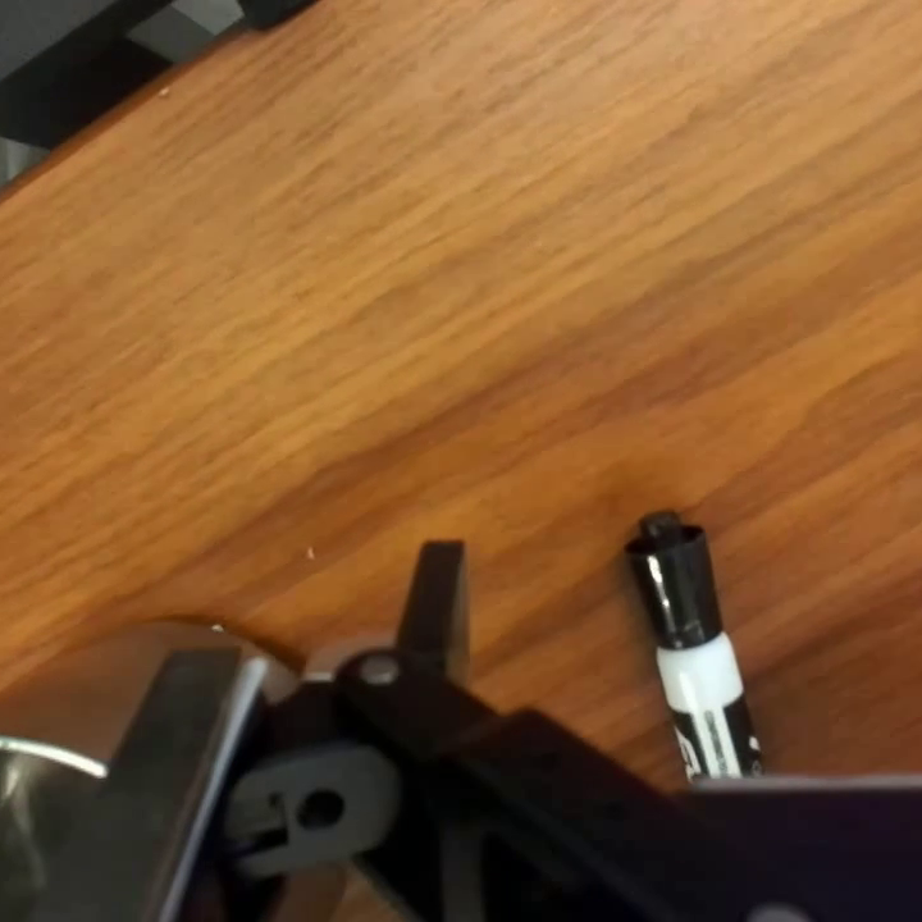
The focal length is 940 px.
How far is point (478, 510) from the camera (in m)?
0.220
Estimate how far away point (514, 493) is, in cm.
21.9
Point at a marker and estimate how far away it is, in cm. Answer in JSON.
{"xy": [667, 555], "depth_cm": 20.7}
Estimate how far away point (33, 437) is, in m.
0.221
